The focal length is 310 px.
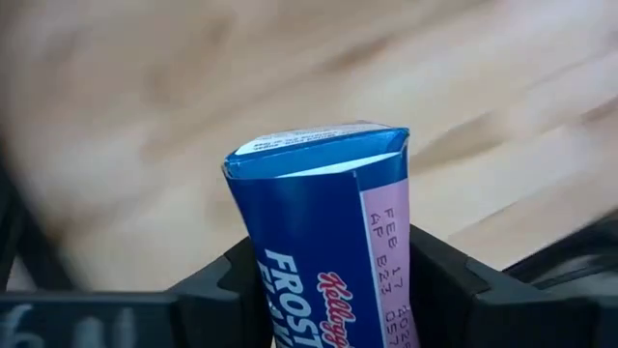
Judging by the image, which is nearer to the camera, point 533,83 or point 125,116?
point 125,116

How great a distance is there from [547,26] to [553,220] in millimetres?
170

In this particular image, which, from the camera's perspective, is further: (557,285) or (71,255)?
(557,285)

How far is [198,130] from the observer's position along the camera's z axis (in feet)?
0.77

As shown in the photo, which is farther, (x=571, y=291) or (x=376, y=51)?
(x=571, y=291)

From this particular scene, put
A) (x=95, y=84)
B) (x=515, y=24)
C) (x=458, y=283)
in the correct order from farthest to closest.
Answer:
(x=515, y=24) → (x=95, y=84) → (x=458, y=283)

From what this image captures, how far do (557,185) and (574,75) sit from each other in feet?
0.32

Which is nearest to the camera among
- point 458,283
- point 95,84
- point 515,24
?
point 458,283

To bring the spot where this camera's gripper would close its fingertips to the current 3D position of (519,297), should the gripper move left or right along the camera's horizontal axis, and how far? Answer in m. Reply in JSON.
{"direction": "right", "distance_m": 0.028}

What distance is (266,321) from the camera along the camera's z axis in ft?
0.24

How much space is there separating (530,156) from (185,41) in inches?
11.90

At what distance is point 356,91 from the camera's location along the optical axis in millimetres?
250

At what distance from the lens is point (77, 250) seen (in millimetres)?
232

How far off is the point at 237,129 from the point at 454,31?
0.636 ft

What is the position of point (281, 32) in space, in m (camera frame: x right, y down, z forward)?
(-0.023, -0.110, 0.238)

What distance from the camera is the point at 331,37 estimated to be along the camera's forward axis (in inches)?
9.57

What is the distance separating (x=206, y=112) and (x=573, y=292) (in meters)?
0.36

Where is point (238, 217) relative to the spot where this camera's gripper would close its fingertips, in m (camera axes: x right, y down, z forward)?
(-0.067, 0.012, 0.136)

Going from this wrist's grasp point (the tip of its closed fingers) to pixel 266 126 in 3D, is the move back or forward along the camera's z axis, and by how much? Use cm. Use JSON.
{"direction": "forward", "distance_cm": 13.3}

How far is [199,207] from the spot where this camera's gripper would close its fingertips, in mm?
163

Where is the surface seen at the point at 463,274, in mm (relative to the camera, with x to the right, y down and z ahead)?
(32, 20, 65)

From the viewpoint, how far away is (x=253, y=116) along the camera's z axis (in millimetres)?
241

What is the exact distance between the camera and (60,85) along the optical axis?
0.22 meters

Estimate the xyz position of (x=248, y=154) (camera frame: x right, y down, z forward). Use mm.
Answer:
(-12, -4, 61)

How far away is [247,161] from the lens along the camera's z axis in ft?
0.19

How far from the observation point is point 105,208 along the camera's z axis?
232 mm

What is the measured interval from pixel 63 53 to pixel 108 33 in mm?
34
